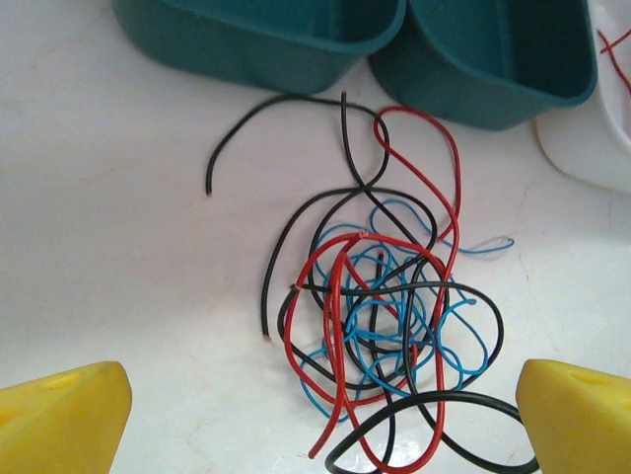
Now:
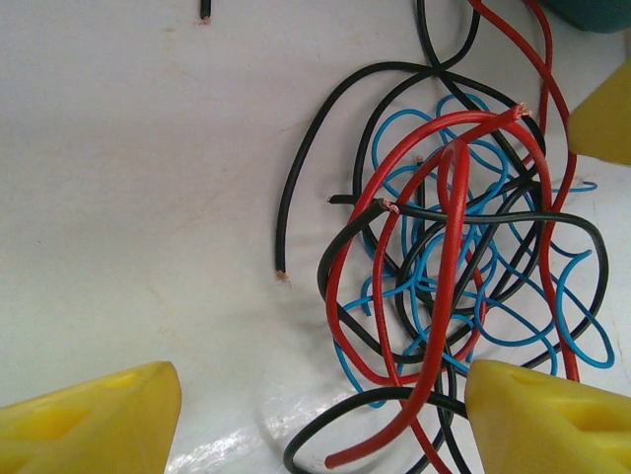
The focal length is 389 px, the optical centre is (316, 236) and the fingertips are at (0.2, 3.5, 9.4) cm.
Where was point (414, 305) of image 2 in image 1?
[358, 349]
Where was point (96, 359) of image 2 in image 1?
[161, 397]
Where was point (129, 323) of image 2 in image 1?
[178, 375]
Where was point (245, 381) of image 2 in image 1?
[248, 407]
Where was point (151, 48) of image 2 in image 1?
[180, 218]
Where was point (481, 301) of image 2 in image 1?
[411, 343]
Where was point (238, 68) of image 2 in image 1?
[230, 218]
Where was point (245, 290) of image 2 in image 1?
[245, 349]
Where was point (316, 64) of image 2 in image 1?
[279, 204]
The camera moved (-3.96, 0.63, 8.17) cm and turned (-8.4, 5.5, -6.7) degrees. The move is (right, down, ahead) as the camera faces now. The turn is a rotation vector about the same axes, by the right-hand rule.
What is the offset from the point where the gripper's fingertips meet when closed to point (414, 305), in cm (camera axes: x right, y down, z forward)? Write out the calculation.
Match in image 1: (358, 349)
Lens distortion: small
Corrected for the turn = (358, 349) rotated by (8.4, -5.5, 6.7) degrees = (310, 291)
Shift in x = 310 − 414 = -104 px
Pixels from centre = 310 − 316 = -6 px
Depth = (focal length × move right − pixels from centre × move ahead) / shift = (389 × (-3.96) − (-6) × 8.17) / (-104) = (-1540.44 − (-49.02)) / (-104) = -1491.42 / (-104) = 14.3 cm
Right of the camera = (x − centre x) × depth / focal length = (414 − 316) × 14.3 / 389 = 3.6 cm
Down from the camera = (y − centre y) × depth / focal length = (305 − 236) × 14.3 / 389 = 2.5 cm
From the fingertips = (right, down, depth) − fingertips = (3.6, 2.5, 14.3) − (0.2, 3.5, 9.4) = (3.4, -1.0, 4.9) cm
If I closed now, would that point be between the fingertips? no
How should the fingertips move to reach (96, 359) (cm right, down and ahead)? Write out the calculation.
Match in image 1: (161, 397)
Lens distortion: small
Corrected for the turn = (161, 397) rotated by (8.4, -5.5, 6.7) degrees = (109, 318)
Shift in y = 318 − 359 = -41 px
Pixels from centre = 318 − 236 = 82 px
Depth = (focal length × move down − pixels from centre × move ahead) / shift = (389 × 0.63 − 82 × 8.17) / (-41) = (245.07 − 669.94) / (-41) = -424.87 / (-41) = 10.4 cm
Right of the camera = (x − centre x) × depth / focal length = (96 − 316) × 10.4 / 389 = -5.9 cm
Down from the camera = (y − centre y) × depth / focal length = (359 − 236) × 10.4 / 389 = 3.3 cm
From the fingertips = (right, down, depth) − fingertips = (-5.9, 3.3, 10.4) − (0.2, 3.5, 9.4) = (-6.1, -0.2, 1.0) cm
If I closed now, would that point be between the fingertips? no
